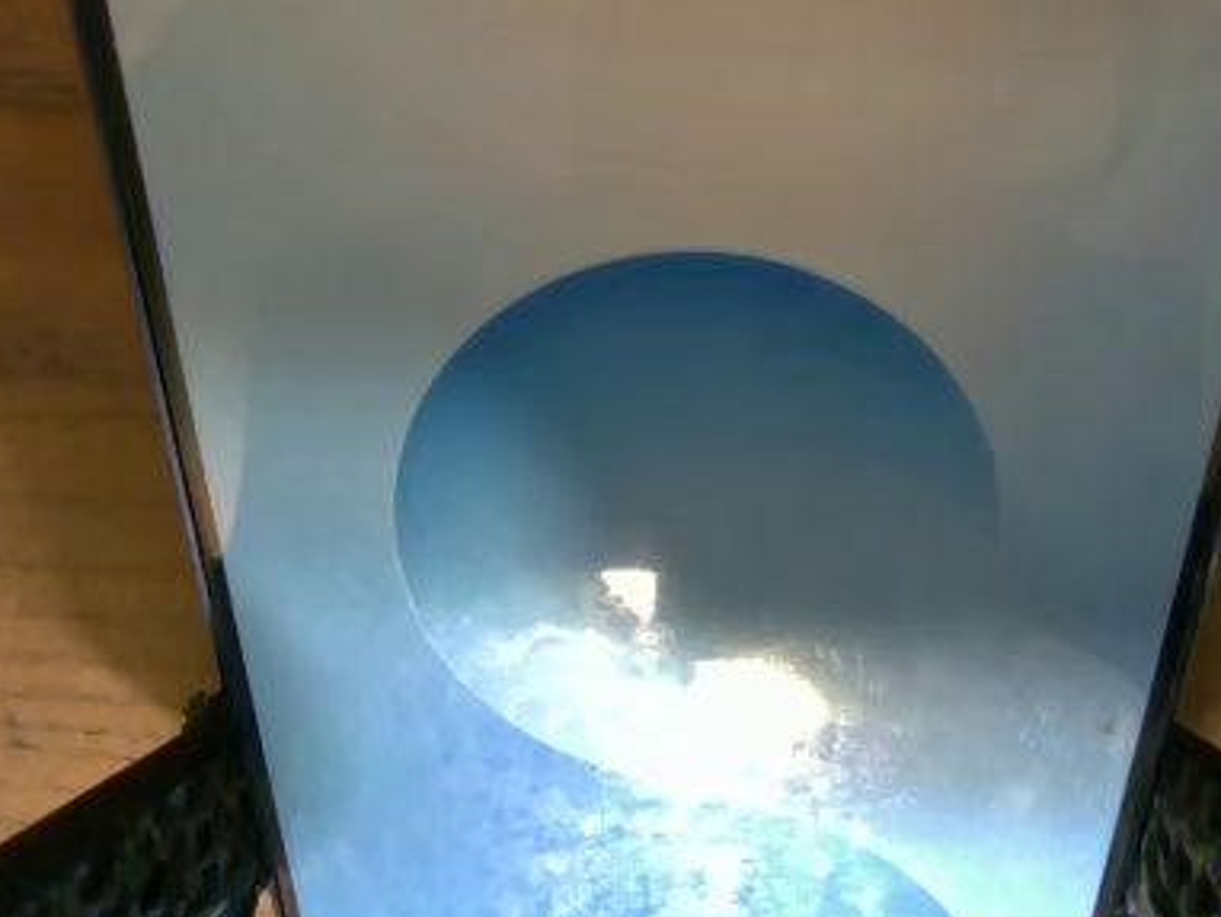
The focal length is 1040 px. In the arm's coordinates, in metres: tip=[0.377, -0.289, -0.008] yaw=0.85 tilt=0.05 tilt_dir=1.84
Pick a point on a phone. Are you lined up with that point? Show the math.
Phone: pixel (711, 174)
Where the gripper would land: (683, 781)
Gap right in the picture ~ 0.002 m
Gap up in the picture ~ 0.057 m
Picture right, in the arm's axes = (cos(yaw), sin(yaw)) = (cos(0.85), sin(0.85)) = (0.660, 0.751)
Picture up, in the arm's axes = (-sin(yaw), cos(yaw)) = (-0.751, 0.660)
Move = gap right * picture right + gap up * picture up = 0.002 * (0.660, 0.751) + 0.057 * (-0.751, 0.660) = (-0.041, 0.039) m
Goal = tip + move = (0.377, -0.289) + (-0.041, 0.039) = (0.336, -0.250) m
Distance to move = sqrt((-0.041)**2 + 0.039**2) = 0.057 m
Lined up (within 0.02 m)? 0.057 >= 0.02, so no
